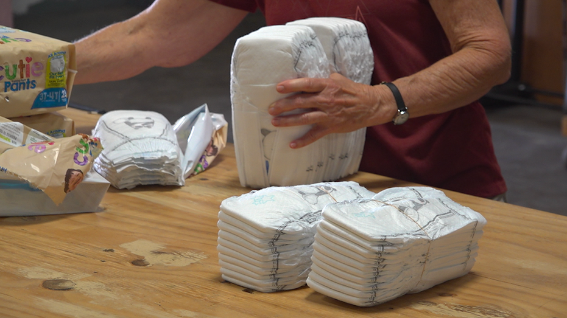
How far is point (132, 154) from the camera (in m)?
1.832
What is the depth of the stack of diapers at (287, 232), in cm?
157.0
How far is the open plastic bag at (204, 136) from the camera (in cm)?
195.3
